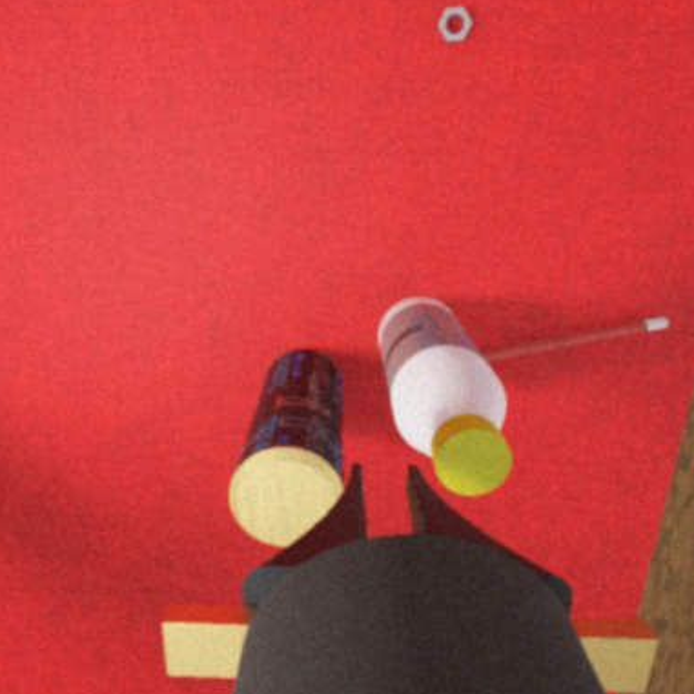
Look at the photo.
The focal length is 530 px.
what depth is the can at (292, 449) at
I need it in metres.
0.240 m.
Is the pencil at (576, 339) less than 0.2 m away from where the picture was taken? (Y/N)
N.
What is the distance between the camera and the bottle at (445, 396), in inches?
9.3 in.
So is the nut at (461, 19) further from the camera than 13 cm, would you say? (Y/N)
Y.
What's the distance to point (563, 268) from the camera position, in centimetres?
34.6 cm.
